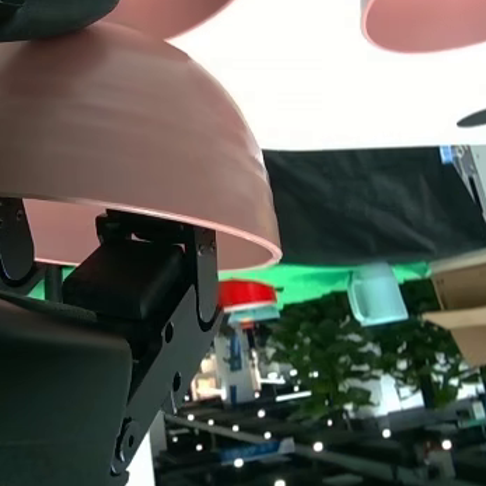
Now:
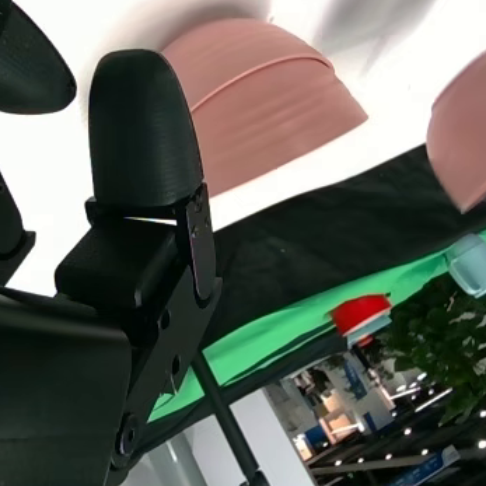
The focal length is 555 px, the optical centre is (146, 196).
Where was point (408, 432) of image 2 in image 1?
[261, 414]
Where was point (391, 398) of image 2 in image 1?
[260, 381]
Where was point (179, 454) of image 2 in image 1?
hidden
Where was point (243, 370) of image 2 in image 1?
hidden
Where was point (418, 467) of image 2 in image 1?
[255, 445]
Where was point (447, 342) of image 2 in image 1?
[326, 353]
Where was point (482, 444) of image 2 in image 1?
[317, 446]
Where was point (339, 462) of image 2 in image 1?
[191, 417]
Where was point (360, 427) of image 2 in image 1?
[223, 395]
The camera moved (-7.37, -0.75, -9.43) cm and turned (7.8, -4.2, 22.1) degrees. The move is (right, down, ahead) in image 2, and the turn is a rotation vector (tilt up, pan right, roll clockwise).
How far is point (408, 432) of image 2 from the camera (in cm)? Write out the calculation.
Same point in image 1: (261, 414)
Lens distortion: small
With the camera's turn undone = (261, 414) rotated by (-7.8, 4.2, -22.1) degrees = (407, 437)
Parallax in y = 437 - 432 = 5 px, too small to triangulate
Depth ~ 513.1 cm
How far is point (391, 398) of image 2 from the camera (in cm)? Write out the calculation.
Same point in image 1: (260, 381)
Lens distortion: small
With the camera's turn undone = (260, 381) rotated by (-7.8, 4.2, -22.1) degrees = (391, 403)
Parallax in y = 403 - 398 = 5 px, too small to triangulate
Depth ~ 505.6 cm
